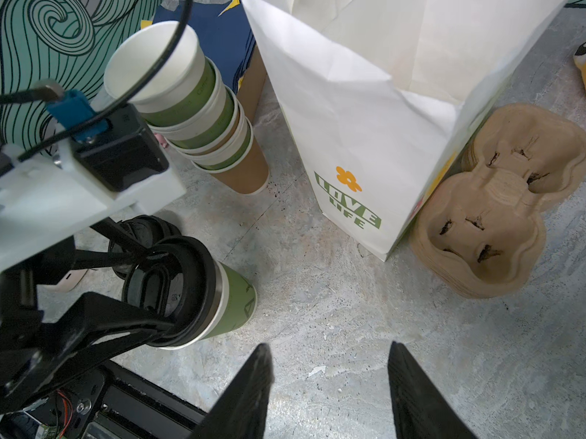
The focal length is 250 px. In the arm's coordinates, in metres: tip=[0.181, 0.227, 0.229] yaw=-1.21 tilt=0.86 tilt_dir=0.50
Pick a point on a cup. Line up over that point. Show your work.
Cup: pixel (233, 304)
Spot straight below the gripper: (357, 333)
Offset right in the picture ~ -0.125 m
Offset up in the picture ~ 0.029 m
Picture right, in the arm's axes = (cos(yaw), sin(yaw)) = (cos(-1.21), sin(-1.21)) = (0.353, -0.936)
Picture up, in the arm's axes = (-sin(yaw), cos(yaw)) = (0.936, 0.353)
Move = offset right * picture right + offset up * picture up = -0.125 * (0.353, -0.936) + 0.029 * (0.936, 0.353) = (-0.017, 0.127) m
New position = tip + move = (0.181, 0.227) + (-0.017, 0.127) = (0.164, 0.354) m
Length of the move = sqrt((-0.017)**2 + 0.127**2) = 0.128 m
Lined up before the move (within 0.02 m)? 0.128 >= 0.02, so no
